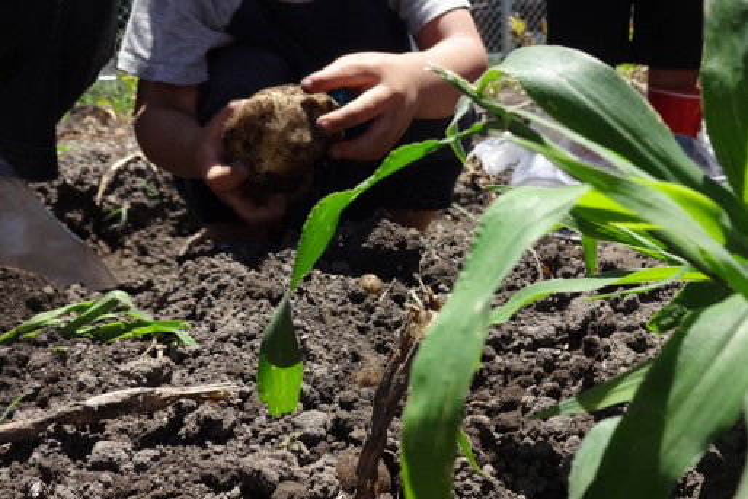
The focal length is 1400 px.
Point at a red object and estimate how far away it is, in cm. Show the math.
Location: (678, 109)
Opposite edges: (649, 89), (700, 124)
Size in the image = sqrt((700 - 649)^2 + (124 - 89)^2) = 62 px
Actual size ≈ 7.2 cm
Distance from the camera = focal length * actual size / size in the image = 1400 * 7.2 / 62 = 162.6 cm
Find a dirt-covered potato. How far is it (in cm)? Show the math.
Location: (278, 136)
Opposite edges: (249, 181), (312, 93)
Size in the image = sqrt((312 - 249)^2 + (181 - 93)^2) = 108 px
Actual size ≈ 9.9 cm
Distance from the camera = focal length * actual size / size in the image = 1400 * 9.9 / 108 = 128.3 cm
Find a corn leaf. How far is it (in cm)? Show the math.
Location: (307, 253)
Opposite edges: (258, 390), (473, 125)
Size in the image = sqrt((473 - 258)^2 + (390 - 125)^2) = 341 px
Actual size ≈ 22.4 cm
Distance from the camera = focal length * actual size / size in the image = 1400 * 22.4 / 341 = 92.0 cm
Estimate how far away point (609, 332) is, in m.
1.117
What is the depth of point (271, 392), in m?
0.941
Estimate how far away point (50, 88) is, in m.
1.439
